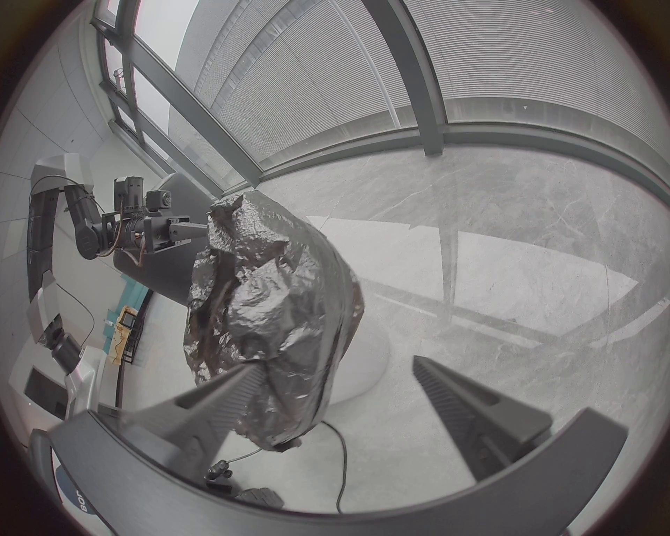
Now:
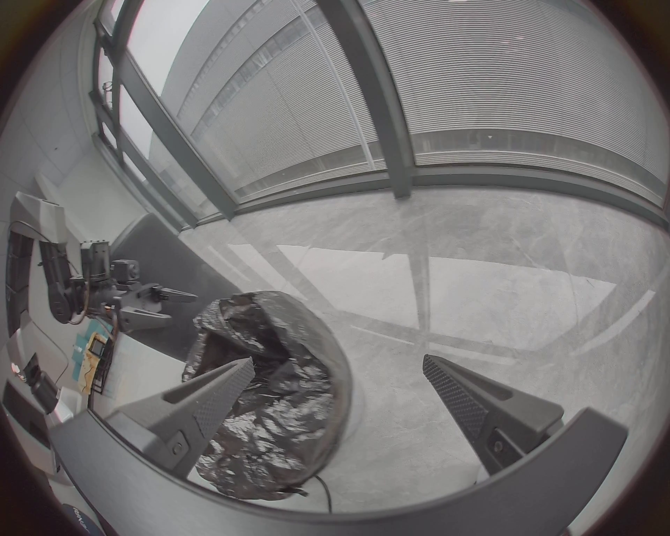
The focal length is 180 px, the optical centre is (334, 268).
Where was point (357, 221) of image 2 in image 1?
[386, 178]
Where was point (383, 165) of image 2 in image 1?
[413, 124]
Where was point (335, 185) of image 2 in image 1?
[362, 145]
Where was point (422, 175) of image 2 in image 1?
[454, 132]
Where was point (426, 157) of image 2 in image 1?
[458, 118]
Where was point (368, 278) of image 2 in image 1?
[396, 231]
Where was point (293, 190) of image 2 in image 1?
[319, 152]
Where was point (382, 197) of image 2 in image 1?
[412, 154]
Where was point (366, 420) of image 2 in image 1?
[388, 372]
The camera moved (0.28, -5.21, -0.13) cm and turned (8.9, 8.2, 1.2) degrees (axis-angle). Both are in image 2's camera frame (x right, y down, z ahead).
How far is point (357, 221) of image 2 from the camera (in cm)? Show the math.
In image 1: (386, 178)
Lens distortion: too large to triangulate
Depth ≈ 63.9 cm
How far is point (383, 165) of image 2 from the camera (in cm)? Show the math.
In image 1: (413, 124)
Lens distortion: too large to triangulate
Depth ≈ 71.1 cm
